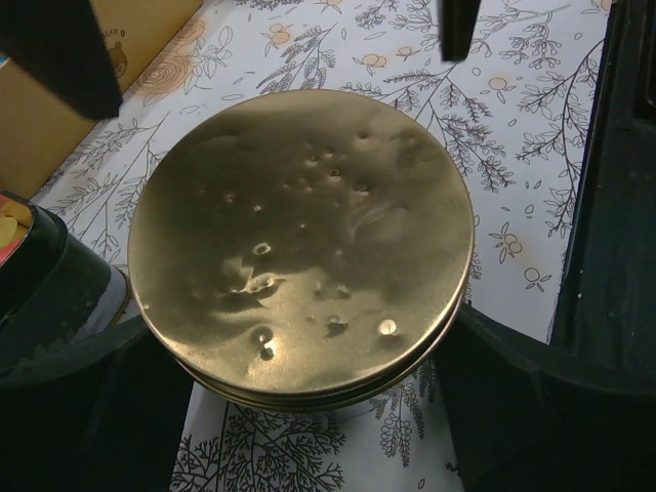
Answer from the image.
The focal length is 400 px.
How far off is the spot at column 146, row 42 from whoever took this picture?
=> 9.4 inches
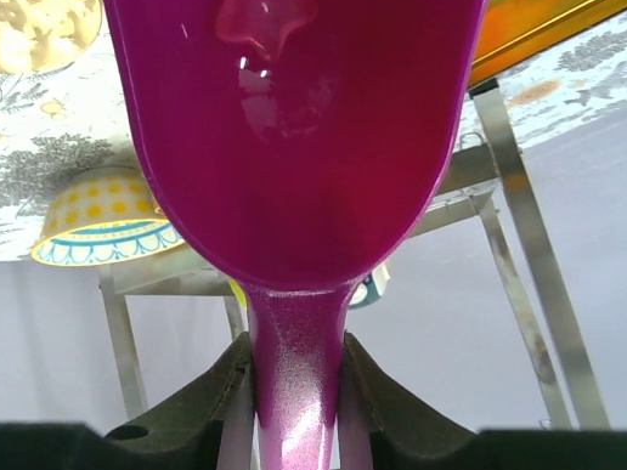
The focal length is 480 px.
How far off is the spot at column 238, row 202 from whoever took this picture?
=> 3.5 inches
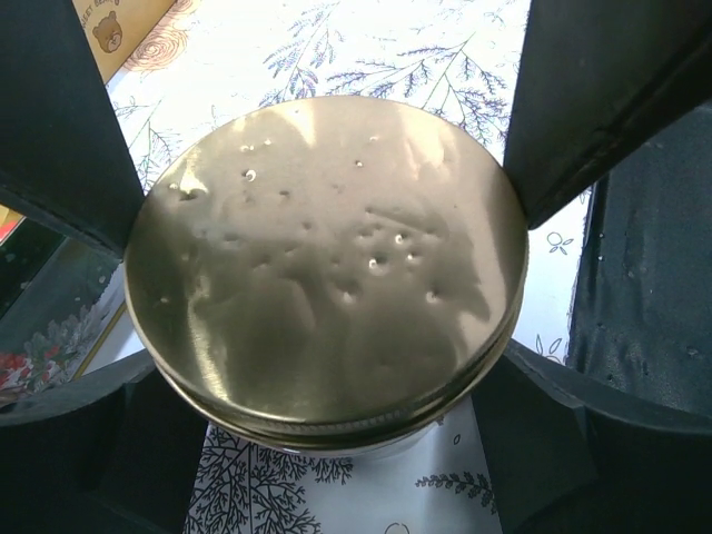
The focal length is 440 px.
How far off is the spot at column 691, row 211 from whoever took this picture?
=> 6.8 inches
